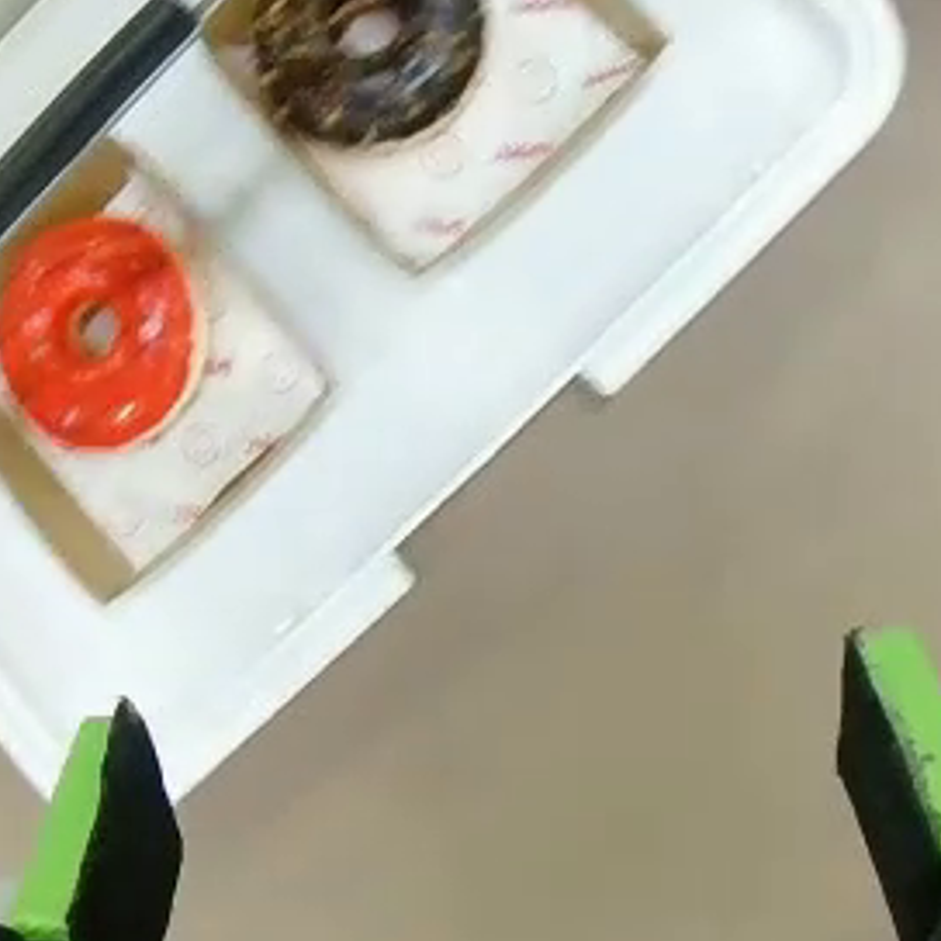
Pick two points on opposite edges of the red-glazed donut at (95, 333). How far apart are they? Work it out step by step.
Real size ≈ 9.0 cm
Edges: (98, 219), (98, 448)
Size in pixels = 448 - 219 = 229 px
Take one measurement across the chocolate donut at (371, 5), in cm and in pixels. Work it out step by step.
Real size ≈ 8.9 cm
Edges: (254, 32), (482, 32)
Size in pixels = 482 - 254 = 228 px
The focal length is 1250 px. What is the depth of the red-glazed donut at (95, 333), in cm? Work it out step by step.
Distance = focal length · real size / size in pixels = 1250 · 9.0 / 229 = 49.1 cm
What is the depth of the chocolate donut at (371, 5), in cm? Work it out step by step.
Distance = focal length · real size / size in pixels = 1250 · 8.9 / 228 = 48.8 cm
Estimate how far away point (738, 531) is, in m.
0.461
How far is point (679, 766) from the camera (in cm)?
45.9
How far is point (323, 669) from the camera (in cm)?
49.1
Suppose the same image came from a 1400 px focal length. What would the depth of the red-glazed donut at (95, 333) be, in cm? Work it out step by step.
Distance = focal length · real size / size in pixels = 1400 · 9.0 / 229 = 55.0 cm
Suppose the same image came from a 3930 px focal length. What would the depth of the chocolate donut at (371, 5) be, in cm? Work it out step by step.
Distance = focal length · real size / size in pixels = 3930 · 8.9 / 228 = 153.4 cm
